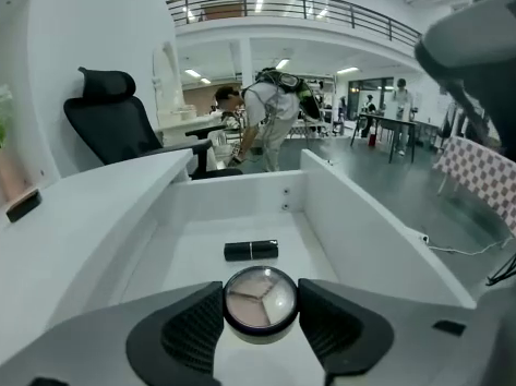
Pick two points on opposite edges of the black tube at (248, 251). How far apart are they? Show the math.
Physical span ≈ 7.2 cm
Edge pixels: (223, 253), (277, 249)
Span in the image = √((277 - 223)² + (253 - 249)²) = 54 px
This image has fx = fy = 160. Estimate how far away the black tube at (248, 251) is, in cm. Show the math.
Depth = focal length × physical span / span in the image = 160 × 7.2 / 54 = 21.3 cm
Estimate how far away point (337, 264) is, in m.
0.186
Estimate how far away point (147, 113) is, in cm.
101.7
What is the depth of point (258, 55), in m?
3.185
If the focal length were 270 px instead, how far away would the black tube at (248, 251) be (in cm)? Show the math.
Depth = focal length × physical span / span in the image = 270 × 7.2 / 54 = 36.0 cm
